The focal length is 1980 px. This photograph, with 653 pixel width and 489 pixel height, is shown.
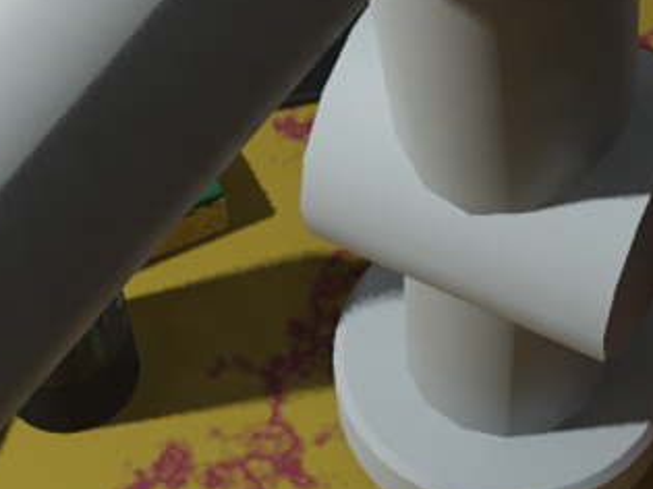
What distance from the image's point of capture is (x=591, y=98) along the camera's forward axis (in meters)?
0.609

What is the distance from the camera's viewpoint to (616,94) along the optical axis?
24.45 inches

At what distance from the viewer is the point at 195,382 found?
86.1 cm

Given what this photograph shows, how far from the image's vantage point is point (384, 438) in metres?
0.802

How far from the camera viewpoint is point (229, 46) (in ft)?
1.426

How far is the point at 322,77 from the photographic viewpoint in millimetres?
942

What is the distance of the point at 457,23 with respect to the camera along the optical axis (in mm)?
557

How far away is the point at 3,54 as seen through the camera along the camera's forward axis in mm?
426

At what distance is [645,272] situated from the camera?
69.7 centimetres
